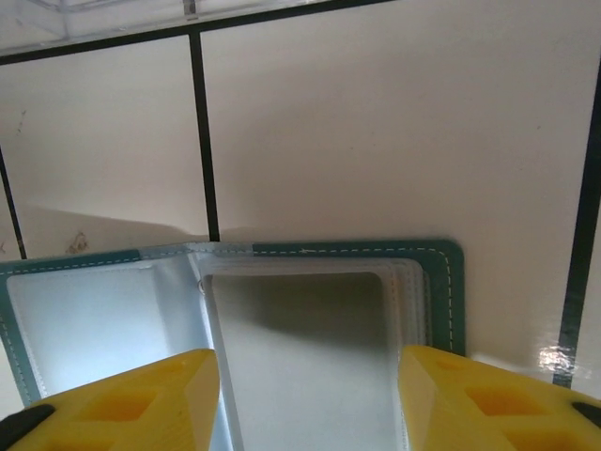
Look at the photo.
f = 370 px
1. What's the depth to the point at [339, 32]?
about 9 centimeters
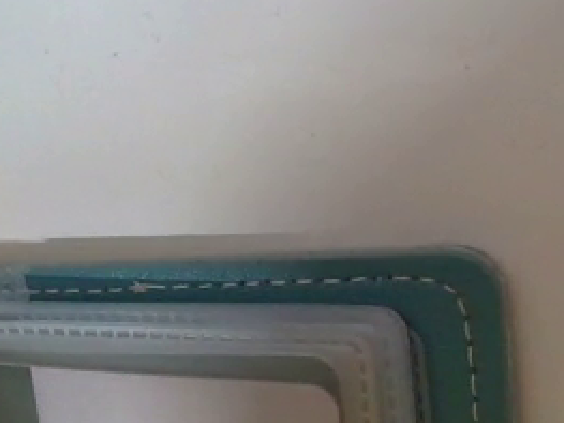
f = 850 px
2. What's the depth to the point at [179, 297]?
about 10 centimeters
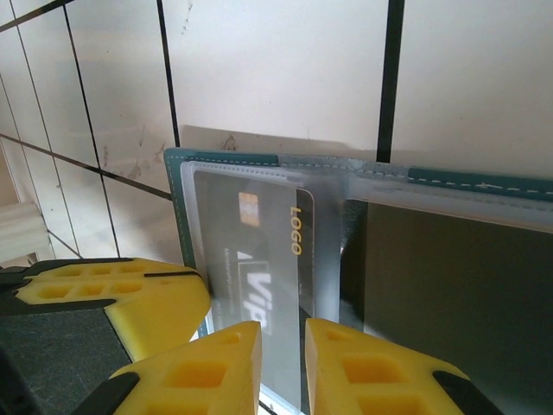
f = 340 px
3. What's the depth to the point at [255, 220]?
about 11 centimeters
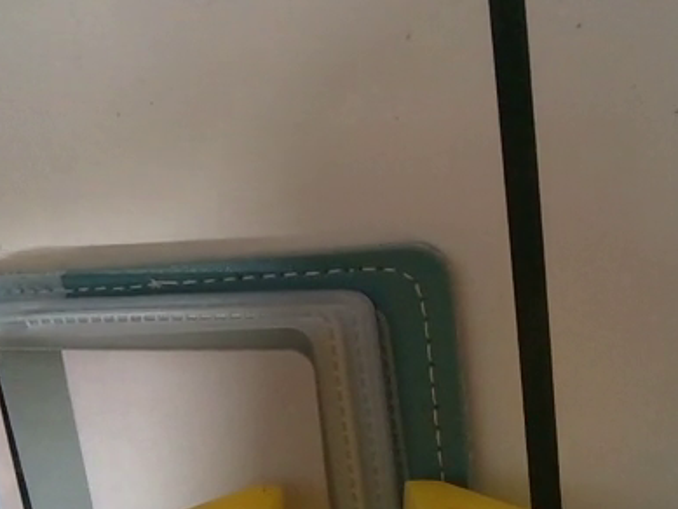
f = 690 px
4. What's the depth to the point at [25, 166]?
about 10 centimeters
